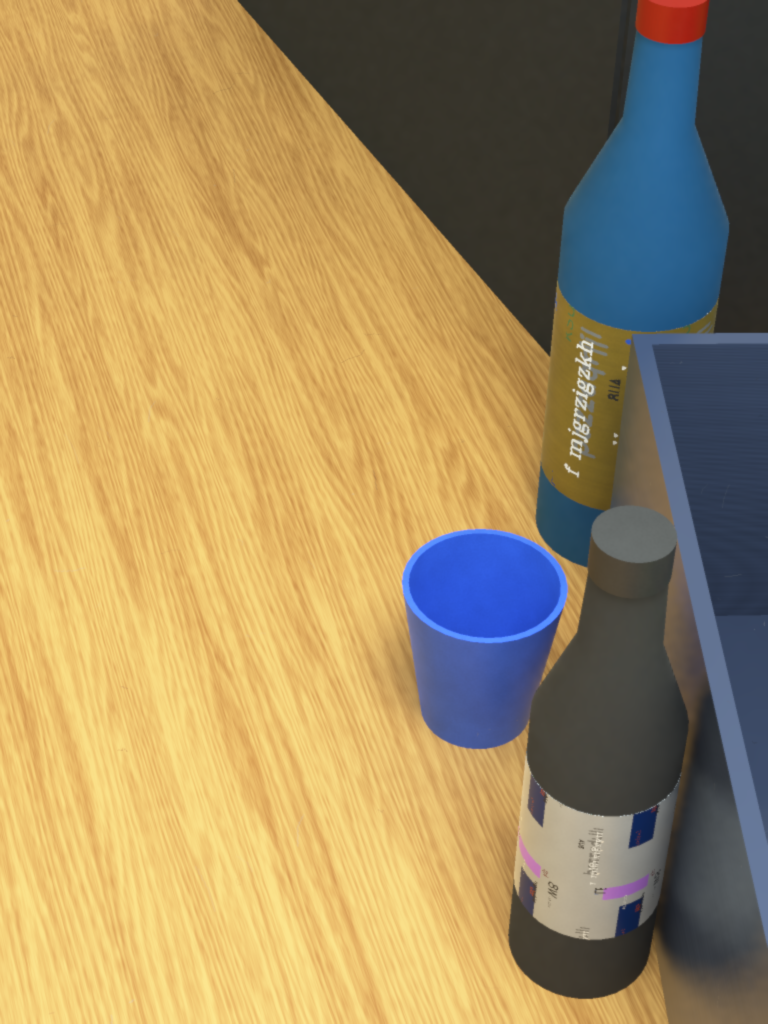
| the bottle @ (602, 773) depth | 0.771 meters |
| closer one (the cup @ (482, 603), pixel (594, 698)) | Pixel (594, 698) |
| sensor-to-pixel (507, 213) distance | 1.189 meters |
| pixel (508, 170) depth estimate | 1.173 meters |
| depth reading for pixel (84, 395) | 1.155 meters |
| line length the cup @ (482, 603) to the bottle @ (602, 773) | 0.216 meters |
